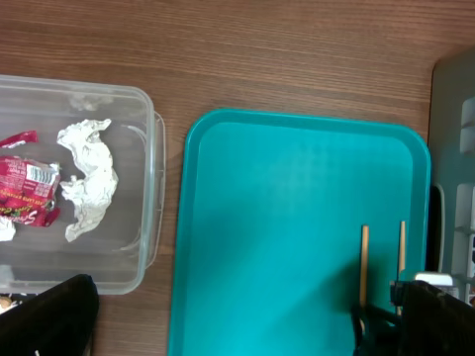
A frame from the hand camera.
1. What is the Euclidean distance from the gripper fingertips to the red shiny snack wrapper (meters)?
0.366
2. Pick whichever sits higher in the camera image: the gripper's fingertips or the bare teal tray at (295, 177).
the bare teal tray at (295, 177)
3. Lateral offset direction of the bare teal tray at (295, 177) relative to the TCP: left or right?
right
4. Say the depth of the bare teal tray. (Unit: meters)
0.400
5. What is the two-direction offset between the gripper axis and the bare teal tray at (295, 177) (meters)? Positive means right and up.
[0.054, -0.102]
